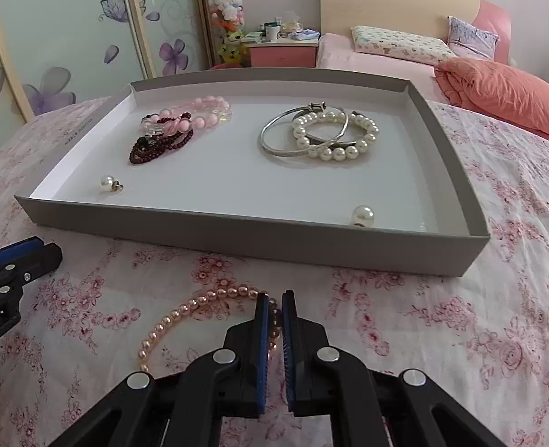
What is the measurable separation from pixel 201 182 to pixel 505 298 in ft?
0.682

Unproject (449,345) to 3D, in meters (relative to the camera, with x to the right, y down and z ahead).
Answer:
(0.083, 0.057, 0.104)

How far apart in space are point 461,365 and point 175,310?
5.55 inches

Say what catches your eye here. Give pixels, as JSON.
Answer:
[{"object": "dark red bead strand", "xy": [159, 146]}, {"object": "white pearl bracelet", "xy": [339, 137]}, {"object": "rose-gold pearl bracelet", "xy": [195, 313]}]

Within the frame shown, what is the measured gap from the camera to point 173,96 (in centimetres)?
28.2

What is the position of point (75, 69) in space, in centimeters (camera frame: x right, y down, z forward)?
(-82.3, -64.2, 79.5)

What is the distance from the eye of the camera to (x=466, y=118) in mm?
248

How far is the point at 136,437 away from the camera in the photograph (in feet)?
0.137

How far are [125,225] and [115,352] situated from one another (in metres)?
0.069

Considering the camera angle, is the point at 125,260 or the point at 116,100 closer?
the point at 125,260

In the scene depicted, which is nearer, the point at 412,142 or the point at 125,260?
the point at 125,260

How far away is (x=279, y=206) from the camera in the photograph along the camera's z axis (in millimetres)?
166

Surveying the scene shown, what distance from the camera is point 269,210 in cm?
16.5

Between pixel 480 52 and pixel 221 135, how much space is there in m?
2.094

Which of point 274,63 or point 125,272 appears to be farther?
point 274,63

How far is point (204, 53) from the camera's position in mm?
1830

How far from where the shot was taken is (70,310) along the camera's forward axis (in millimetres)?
126

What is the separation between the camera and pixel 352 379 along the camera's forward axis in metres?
0.060
